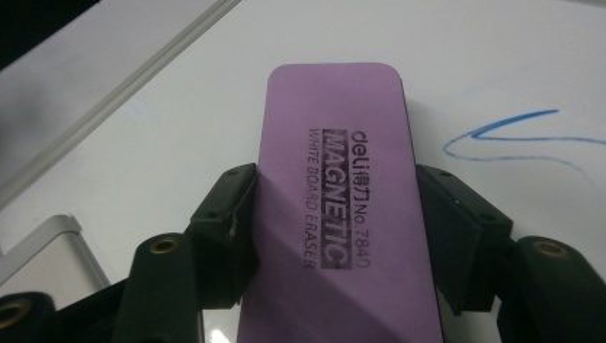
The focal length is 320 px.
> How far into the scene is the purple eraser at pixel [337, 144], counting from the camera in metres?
0.091
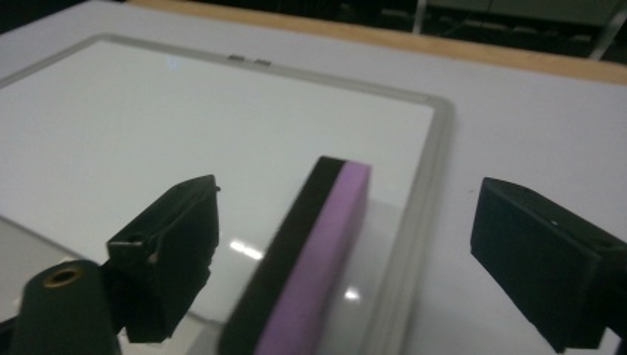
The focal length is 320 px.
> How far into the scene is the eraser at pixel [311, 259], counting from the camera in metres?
0.132
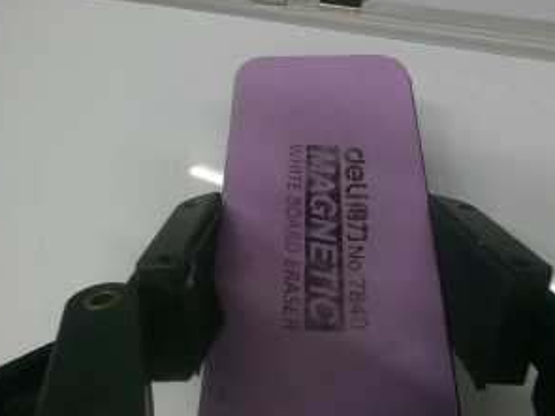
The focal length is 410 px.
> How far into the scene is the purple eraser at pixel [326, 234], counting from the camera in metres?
0.083
